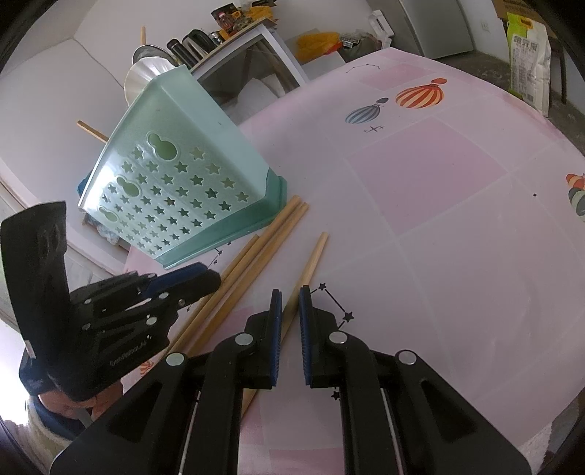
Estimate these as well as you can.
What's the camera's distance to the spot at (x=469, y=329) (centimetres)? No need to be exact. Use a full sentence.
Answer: The estimated depth of the spot at (x=469, y=329) from the camera is 7 centimetres.
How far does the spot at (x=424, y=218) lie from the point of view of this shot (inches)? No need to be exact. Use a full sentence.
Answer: The spot at (x=424, y=218) lies at roughly 4 inches from the camera.
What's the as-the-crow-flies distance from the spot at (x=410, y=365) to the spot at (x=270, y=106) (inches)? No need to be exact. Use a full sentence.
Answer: The direct distance between the spot at (x=410, y=365) and the spot at (x=270, y=106) works out to 19 inches.
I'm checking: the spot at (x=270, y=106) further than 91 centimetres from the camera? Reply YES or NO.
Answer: NO
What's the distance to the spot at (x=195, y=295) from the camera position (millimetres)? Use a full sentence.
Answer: Measured from the camera, the spot at (x=195, y=295) is 146 millimetres away.
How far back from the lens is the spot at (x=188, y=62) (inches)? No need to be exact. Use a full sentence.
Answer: The camera sees the spot at (x=188, y=62) at a depth of 29 inches.
